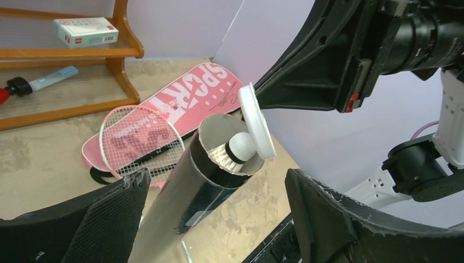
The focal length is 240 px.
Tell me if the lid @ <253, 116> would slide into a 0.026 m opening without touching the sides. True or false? true
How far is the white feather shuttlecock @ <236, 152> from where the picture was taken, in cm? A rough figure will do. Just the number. 19
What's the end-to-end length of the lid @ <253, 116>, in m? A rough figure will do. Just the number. 0.06
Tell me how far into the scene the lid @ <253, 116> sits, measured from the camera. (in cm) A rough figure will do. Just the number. 17
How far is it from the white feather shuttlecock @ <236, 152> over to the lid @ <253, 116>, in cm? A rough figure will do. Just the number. 4
